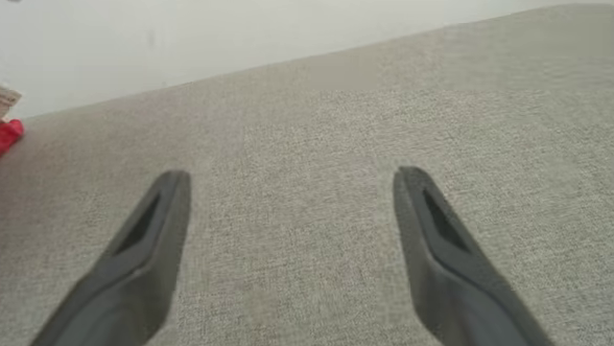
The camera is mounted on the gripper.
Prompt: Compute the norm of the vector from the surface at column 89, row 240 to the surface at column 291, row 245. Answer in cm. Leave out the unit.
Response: 10.0

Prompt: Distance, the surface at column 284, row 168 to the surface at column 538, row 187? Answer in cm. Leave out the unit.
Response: 12.3

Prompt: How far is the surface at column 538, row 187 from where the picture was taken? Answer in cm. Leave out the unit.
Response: 23.5

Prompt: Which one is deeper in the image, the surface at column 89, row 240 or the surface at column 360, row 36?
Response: surface at column 360, row 36

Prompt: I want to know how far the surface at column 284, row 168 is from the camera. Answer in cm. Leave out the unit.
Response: 27.2

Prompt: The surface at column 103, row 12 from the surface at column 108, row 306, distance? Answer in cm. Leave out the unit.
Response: 50.5

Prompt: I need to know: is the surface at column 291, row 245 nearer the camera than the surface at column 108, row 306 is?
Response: nope

